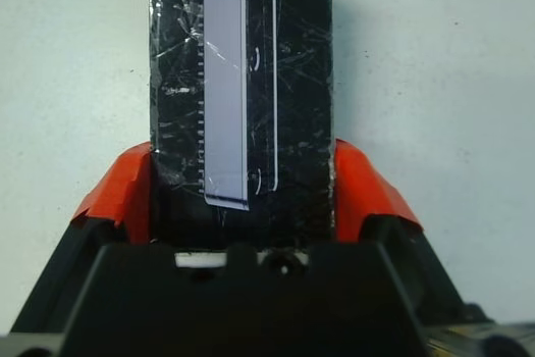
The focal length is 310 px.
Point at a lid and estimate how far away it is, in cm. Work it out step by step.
Position in the image: (242, 42)
Endpoints: (151, 83), (332, 81)
Size in the image = √((332 - 151)² + (83 - 81)²) = 181 px
Real size ≈ 6.1 cm
Distance from the camera = focal length · real size / size in the image = 310 · 6.1 / 181 = 10.4 cm
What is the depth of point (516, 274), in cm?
13.0
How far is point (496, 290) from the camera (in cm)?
13.0
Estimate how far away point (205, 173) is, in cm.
10.3
